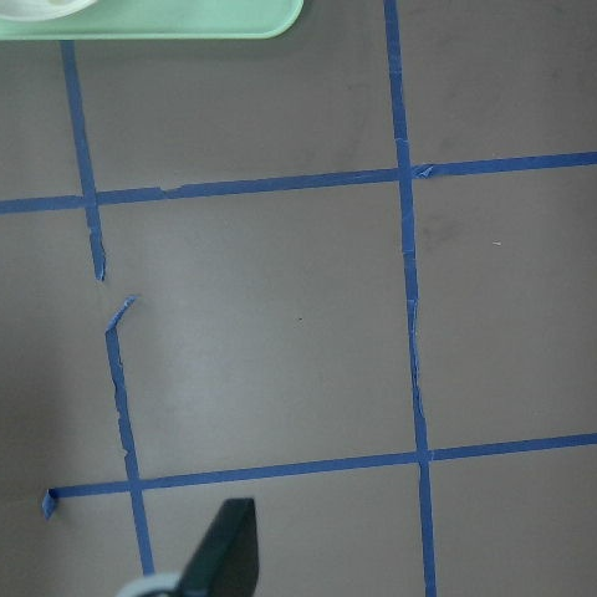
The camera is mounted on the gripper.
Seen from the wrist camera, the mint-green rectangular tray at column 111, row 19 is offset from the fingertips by 21.5 cm to the left.
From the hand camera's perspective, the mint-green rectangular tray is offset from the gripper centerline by 23.5 cm up.
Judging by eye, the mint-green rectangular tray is 41.9 cm from the camera.
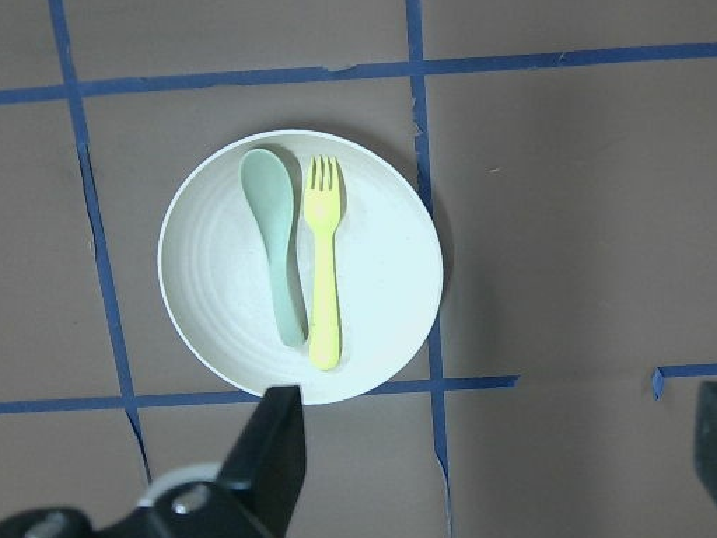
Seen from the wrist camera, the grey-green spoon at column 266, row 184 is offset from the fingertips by 14.6 cm to the left.
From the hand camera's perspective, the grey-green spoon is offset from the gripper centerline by 1.6 cm up.
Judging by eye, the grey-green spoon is 45.5 cm from the camera.
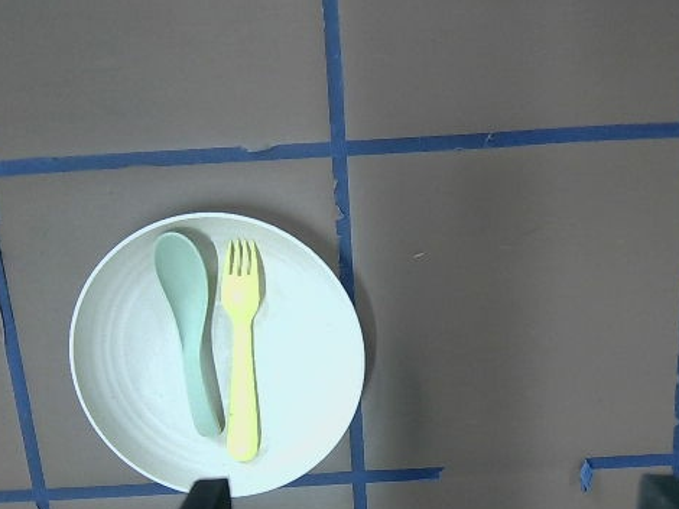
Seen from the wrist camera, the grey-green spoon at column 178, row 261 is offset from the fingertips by 15.6 cm to the left.
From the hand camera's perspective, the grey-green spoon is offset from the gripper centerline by 2.3 cm up.
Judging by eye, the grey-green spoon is 45.1 cm from the camera.
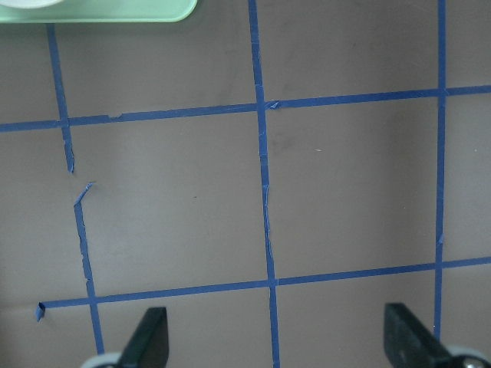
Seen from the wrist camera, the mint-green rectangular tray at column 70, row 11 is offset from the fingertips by 22.0 cm to the left.
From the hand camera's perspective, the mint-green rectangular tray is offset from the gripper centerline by 23.3 cm up.
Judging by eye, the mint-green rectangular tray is 41.3 cm from the camera.
